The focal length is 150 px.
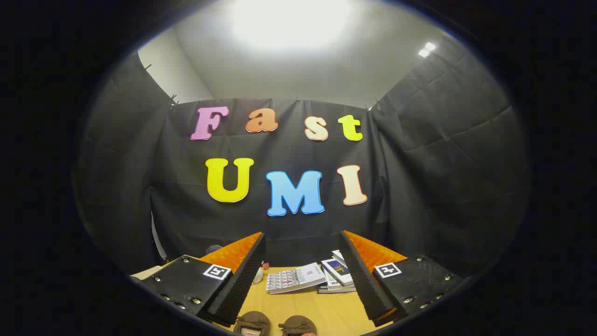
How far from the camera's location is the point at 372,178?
104.8 centimetres

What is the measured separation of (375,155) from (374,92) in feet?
6.350

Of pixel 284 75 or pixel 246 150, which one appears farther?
pixel 284 75

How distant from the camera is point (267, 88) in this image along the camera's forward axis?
2251 mm

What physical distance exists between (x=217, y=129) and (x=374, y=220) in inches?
54.00

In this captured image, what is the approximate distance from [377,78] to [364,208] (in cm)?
236.2

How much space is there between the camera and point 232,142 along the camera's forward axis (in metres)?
0.970

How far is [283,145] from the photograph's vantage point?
1.027 meters

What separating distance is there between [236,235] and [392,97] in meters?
1.613

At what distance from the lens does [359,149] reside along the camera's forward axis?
3.653 ft

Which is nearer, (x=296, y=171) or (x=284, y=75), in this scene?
(x=296, y=171)

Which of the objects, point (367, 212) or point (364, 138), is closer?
point (367, 212)

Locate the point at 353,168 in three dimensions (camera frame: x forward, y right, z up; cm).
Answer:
(105.4, 36.3, 4.6)

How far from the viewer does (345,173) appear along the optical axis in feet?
3.391

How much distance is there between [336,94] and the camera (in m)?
2.309

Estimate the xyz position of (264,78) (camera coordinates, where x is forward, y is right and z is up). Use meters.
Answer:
(2.036, -0.642, 1.828)

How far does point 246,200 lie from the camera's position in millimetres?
888

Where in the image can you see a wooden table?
(322, 308)
